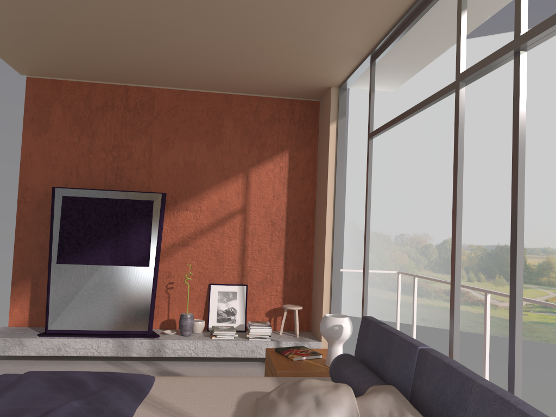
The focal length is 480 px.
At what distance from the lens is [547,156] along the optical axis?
19.2 m

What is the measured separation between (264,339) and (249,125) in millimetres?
2546

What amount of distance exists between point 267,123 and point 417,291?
688 inches

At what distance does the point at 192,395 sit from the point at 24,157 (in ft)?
13.7

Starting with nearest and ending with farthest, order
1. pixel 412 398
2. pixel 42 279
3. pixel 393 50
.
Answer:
pixel 412 398, pixel 393 50, pixel 42 279

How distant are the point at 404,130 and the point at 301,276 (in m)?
17.9

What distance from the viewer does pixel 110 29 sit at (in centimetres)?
418

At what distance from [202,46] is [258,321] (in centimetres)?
307

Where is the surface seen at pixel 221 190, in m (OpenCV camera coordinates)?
(-0.68, -0.22, 5.85)

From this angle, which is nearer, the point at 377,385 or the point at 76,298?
the point at 377,385

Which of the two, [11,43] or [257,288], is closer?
[11,43]

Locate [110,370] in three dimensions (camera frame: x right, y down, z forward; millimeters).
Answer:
(-1697, 1636, 4878)

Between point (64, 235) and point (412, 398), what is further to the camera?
point (64, 235)

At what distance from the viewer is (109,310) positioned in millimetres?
5152

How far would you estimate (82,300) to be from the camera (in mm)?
5124

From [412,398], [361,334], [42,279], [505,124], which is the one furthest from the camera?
[505,124]

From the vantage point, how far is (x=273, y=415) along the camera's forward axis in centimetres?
205

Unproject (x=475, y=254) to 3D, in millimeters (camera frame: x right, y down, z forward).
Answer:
(8379, 1942, 20385)

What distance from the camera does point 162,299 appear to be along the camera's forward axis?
569 cm

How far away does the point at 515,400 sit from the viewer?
156 cm

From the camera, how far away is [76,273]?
5.14 metres

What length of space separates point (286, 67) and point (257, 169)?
56.3 inches

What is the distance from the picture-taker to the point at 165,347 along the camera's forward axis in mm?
5112
